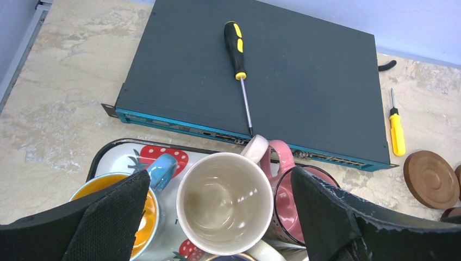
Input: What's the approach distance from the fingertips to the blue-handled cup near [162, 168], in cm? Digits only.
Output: 6.1
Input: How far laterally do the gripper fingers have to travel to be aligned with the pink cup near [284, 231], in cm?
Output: right: 5.7
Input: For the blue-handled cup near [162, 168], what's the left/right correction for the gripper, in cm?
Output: left: 7.0
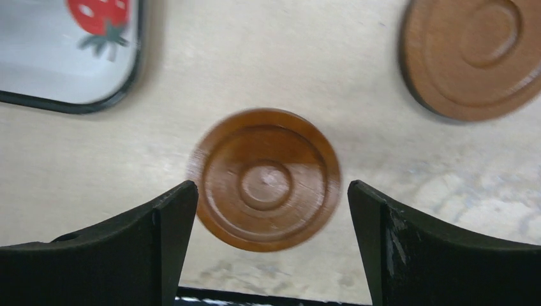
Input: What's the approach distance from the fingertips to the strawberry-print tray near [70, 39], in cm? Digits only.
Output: 8.1
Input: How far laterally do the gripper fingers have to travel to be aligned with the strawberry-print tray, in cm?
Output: left: 12.5
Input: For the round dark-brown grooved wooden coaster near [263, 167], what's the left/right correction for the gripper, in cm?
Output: left: 0.7
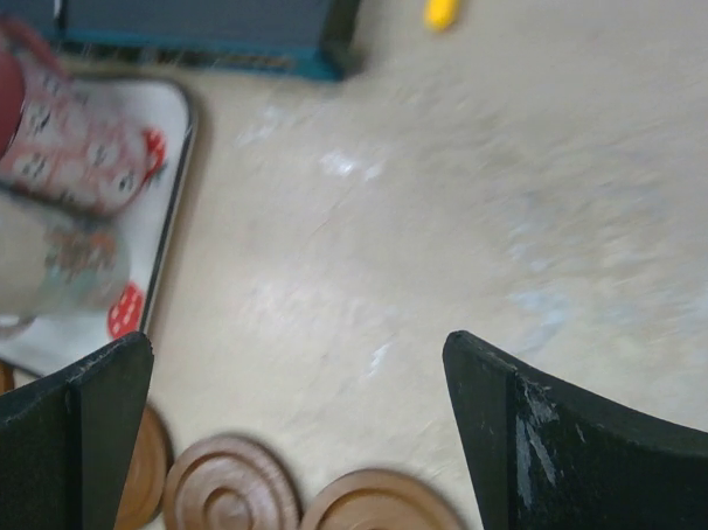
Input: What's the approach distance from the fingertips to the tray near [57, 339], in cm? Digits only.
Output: 15.8
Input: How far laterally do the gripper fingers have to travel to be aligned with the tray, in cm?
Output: left: 21.1
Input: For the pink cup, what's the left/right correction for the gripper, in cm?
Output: left: 16.5
